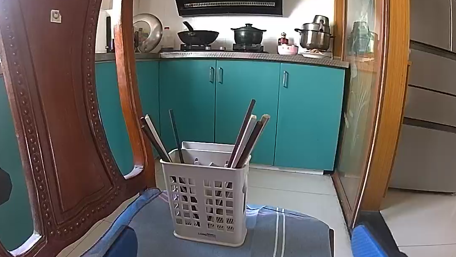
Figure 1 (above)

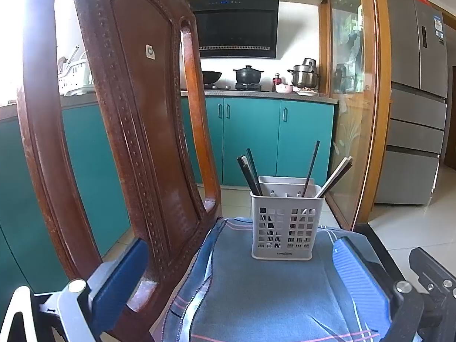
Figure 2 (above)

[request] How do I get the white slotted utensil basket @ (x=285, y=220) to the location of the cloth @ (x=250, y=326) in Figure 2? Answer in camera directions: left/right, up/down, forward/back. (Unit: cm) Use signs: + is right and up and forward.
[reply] [-6.9, -14.7, -12.3]
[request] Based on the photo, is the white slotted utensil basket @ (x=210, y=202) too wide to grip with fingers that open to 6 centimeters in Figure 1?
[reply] Yes.
